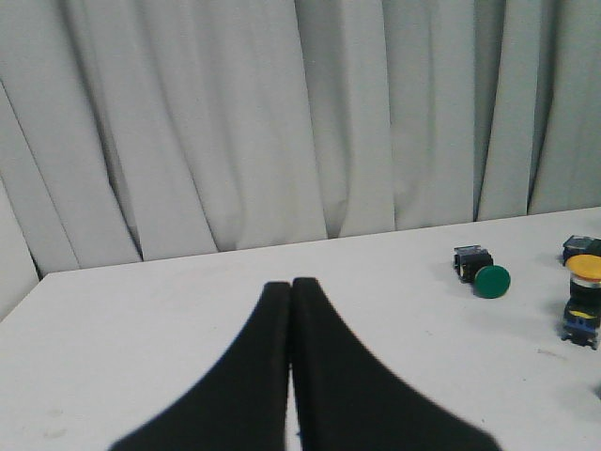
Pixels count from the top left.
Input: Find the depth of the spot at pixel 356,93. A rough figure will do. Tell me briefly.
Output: It's 23in away.
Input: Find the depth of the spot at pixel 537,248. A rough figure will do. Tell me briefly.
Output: It's 24in away.
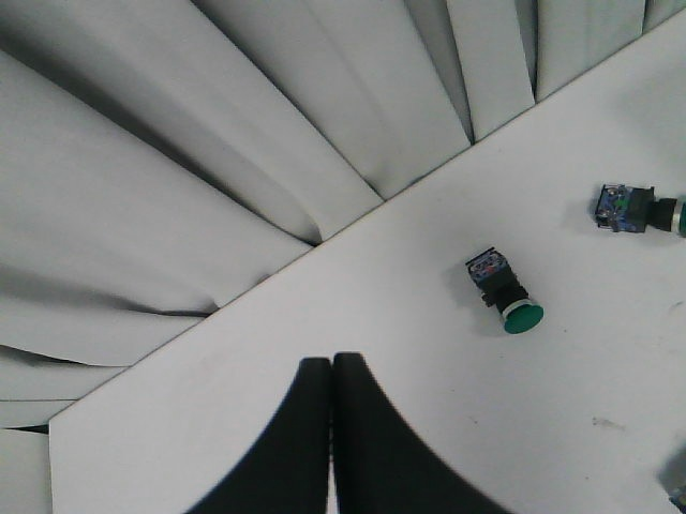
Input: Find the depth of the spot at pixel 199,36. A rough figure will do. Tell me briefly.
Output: It's 13in away.
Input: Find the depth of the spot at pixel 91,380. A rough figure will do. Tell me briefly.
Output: It's 26in away.
